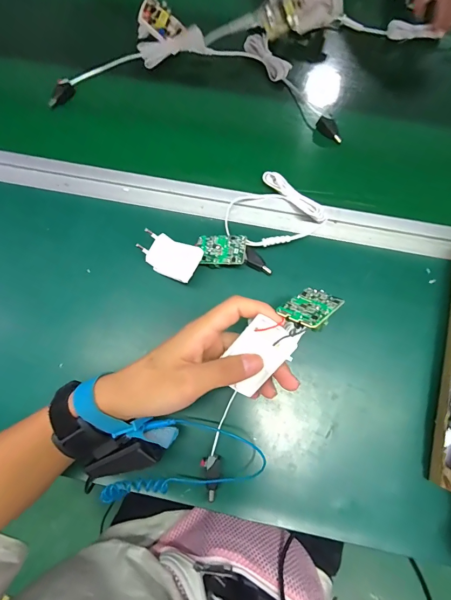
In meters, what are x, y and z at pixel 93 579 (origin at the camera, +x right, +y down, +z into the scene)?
(-0.133, 0.281, 0.342)

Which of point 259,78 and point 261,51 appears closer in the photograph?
point 261,51

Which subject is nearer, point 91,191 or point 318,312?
point 318,312

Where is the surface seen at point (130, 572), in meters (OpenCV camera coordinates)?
(-0.100, 0.289, 0.362)

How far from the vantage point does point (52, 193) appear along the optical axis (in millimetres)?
415

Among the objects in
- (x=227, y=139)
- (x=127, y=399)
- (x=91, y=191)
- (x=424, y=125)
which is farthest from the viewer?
(x=424, y=125)

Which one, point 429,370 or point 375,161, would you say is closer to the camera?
point 429,370

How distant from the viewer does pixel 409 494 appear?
332 mm

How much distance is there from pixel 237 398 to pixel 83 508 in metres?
0.908

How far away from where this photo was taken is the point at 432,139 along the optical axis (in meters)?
0.875

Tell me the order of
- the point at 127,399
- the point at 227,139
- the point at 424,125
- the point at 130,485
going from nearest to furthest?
1. the point at 127,399
2. the point at 130,485
3. the point at 227,139
4. the point at 424,125

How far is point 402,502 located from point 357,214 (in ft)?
0.998

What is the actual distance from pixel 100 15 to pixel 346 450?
1317mm

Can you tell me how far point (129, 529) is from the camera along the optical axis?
17.91 inches

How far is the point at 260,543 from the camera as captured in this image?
409 mm

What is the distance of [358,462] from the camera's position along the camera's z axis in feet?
1.110

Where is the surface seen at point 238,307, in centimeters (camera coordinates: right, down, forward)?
(1.0, 0.6, 26.0)

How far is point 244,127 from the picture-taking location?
2.105ft

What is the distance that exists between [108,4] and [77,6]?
0.360ft

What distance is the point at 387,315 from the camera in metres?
0.367

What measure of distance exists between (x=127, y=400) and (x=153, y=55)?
1.467ft

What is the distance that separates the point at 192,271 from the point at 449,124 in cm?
88.2

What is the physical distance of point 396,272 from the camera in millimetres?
377
